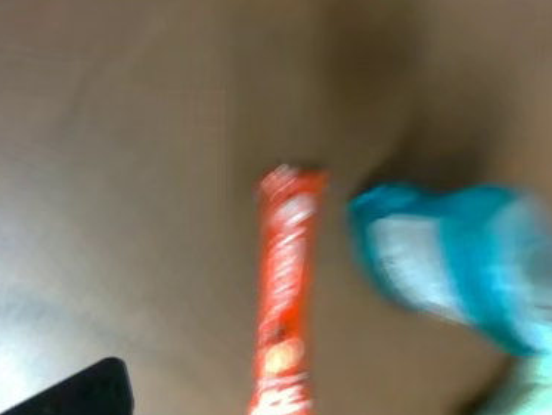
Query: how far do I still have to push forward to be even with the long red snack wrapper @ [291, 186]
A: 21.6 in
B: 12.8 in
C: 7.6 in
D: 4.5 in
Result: C
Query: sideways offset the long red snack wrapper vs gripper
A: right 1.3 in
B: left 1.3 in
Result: B
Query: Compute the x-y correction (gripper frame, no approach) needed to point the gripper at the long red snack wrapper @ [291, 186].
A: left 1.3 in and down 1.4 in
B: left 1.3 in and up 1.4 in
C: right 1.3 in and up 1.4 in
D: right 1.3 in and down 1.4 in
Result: A
